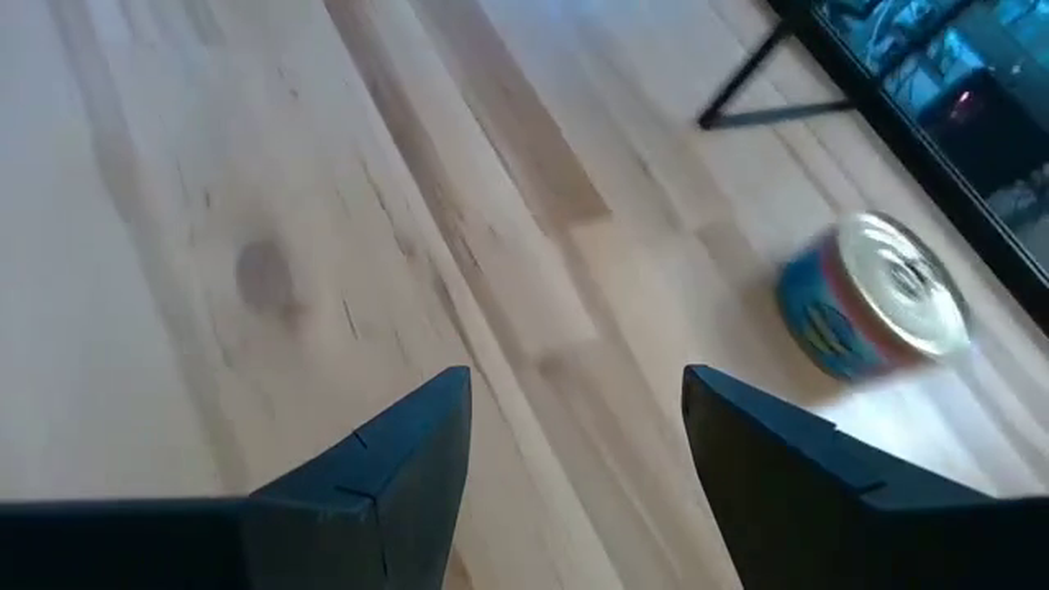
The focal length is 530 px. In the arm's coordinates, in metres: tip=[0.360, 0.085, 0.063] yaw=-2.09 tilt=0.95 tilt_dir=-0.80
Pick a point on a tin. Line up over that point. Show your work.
Tin: at (872, 304)
Spot straight below the gripper: (479, 468)
Gap right in the picture ≈ 0.165 m
Gap up in the picture ≈ 0.078 m
Picture right, in the arm's axes = (cos(yaw), sin(yaw)) = (cos(-2.09), sin(-2.09)) = (-0.496, -0.868)
Picture up, in the arm's axes = (-sin(yaw), cos(yaw)) = (0.868, -0.496)
Move = gap right × picture right + gap up × picture up = 0.165 × (-0.496, -0.868) + 0.078 × (0.868, -0.496) = (-0.014, -0.182) m
Target = tip + move = (0.360, 0.085) + (-0.014, -0.182) = (0.346, -0.097) m
Distance to move = √((-0.014)² + (-0.182)²) = 0.183 m
Lined up already (within 0.02 m)? 0.183 ≥ 0.02, so no
